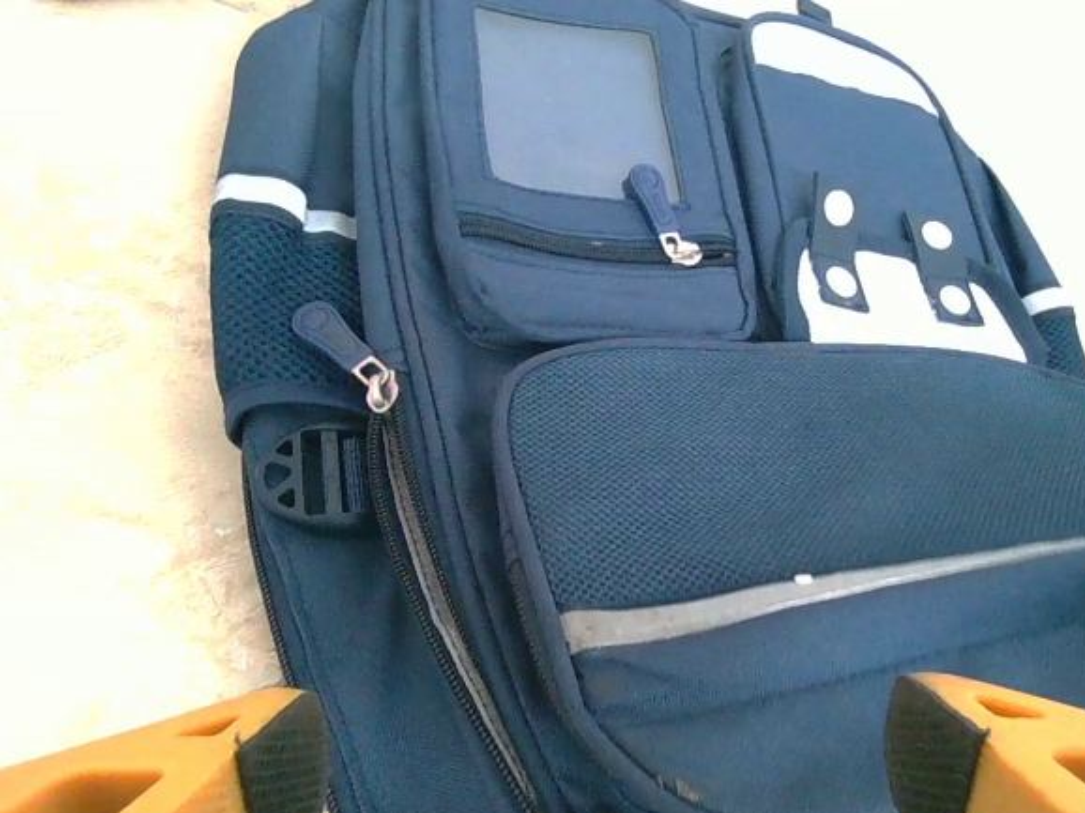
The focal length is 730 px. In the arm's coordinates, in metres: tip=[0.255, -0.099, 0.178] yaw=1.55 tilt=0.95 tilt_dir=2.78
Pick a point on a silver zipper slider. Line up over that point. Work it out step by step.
Silver zipper slider: at (320, 323)
Where the gripper would land: (402, 740)
Gap right in the picture ~ -0.040 m
Gap up in the picture ~ 0.114 m
Picture right, in the arm's axes = (cos(yaw), sin(yaw)) = (cos(1.55), sin(1.55)) = (0.021, 1.000)
Picture up, in the arm's axes = (-sin(yaw), cos(yaw)) = (-1.000, 0.021)
Move = gap right * picture right + gap up * picture up = -0.040 * (0.021, 1.000) + 0.114 * (-1.000, 0.021) = (-0.115, -0.038) m
New position = tip + move = (0.255, -0.099) + (-0.115, -0.038) = (0.140, -0.137) m
Distance to move = sqrt((-0.115)**2 + (-0.038)**2) = 0.121 m
Lined up before moving (within 0.02 m)? 0.121 >= 0.02, so no
